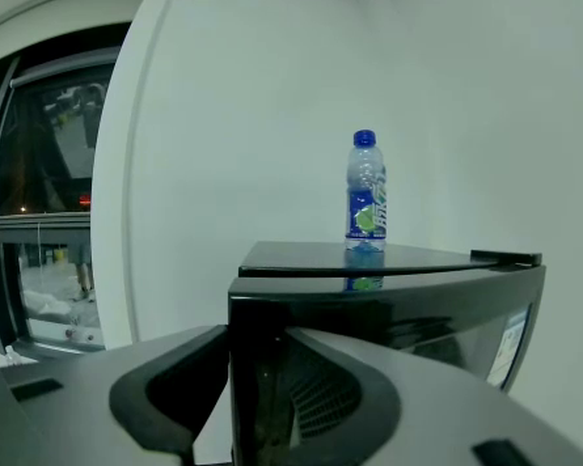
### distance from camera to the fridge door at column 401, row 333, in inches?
5.1in from the camera.

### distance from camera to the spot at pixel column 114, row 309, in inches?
14.6in from the camera.

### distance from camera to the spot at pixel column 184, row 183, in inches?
17.6in from the camera.

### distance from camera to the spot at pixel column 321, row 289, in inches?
4.7in from the camera.

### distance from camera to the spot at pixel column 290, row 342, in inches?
3.9in from the camera.

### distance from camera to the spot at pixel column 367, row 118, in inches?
25.2in from the camera.

